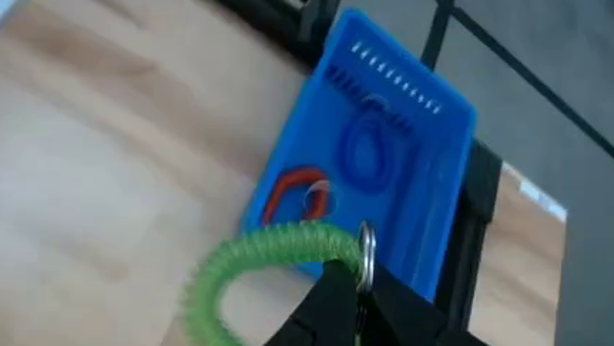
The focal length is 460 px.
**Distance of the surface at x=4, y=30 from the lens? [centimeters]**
23.7cm.

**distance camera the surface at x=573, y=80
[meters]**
2.225m.

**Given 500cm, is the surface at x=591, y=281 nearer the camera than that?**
Yep.

